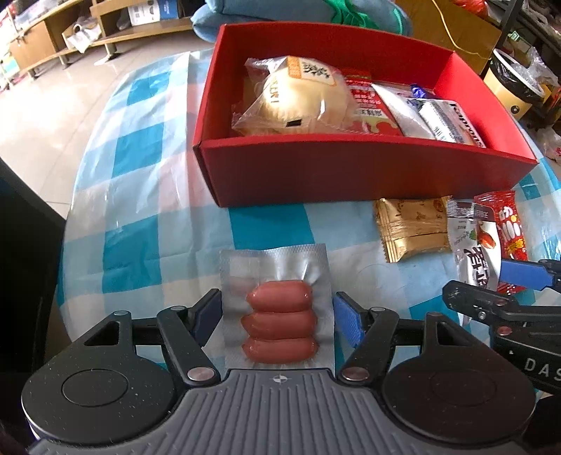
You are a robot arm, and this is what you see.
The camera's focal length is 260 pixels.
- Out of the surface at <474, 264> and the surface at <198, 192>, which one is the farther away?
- the surface at <198, 192>
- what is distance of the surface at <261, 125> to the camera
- 5.3 in
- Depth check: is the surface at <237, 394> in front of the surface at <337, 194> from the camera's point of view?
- yes
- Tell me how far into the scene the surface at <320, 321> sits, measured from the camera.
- 5.4 in
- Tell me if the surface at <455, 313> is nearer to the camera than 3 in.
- no
